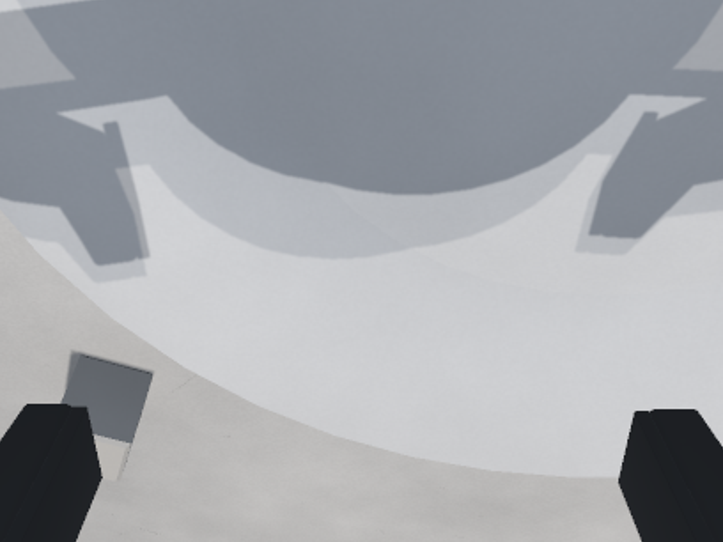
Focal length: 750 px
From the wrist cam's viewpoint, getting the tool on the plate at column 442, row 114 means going up.
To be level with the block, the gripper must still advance 54 mm.
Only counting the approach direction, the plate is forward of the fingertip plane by 35 mm.
